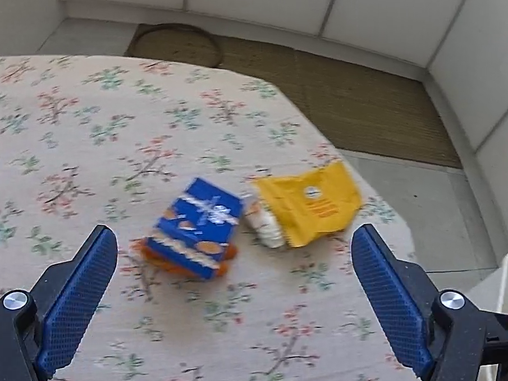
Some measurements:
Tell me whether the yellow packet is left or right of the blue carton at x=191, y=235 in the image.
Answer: right
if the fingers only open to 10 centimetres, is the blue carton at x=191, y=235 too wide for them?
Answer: No.
